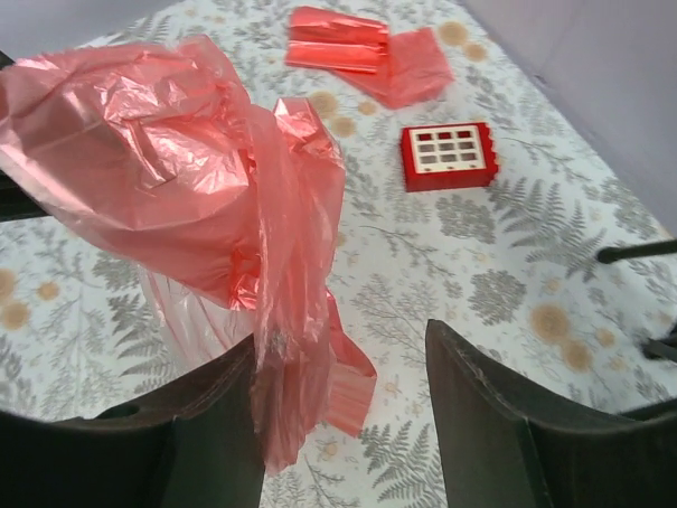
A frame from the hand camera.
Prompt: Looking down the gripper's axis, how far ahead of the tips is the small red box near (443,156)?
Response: 0.319m.

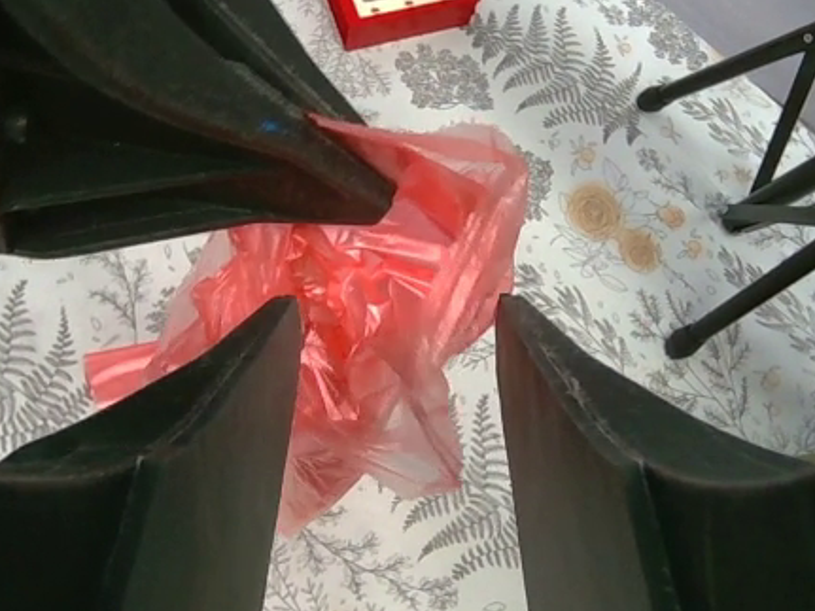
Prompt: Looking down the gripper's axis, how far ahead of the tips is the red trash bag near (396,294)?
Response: 0.012m.

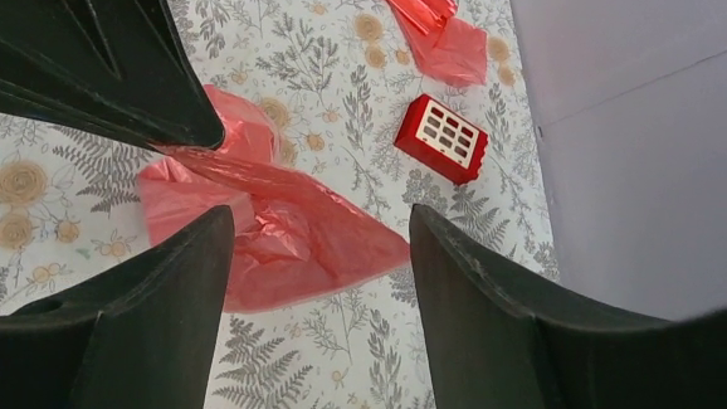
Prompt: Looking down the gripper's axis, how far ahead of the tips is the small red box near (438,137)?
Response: 0.291m.

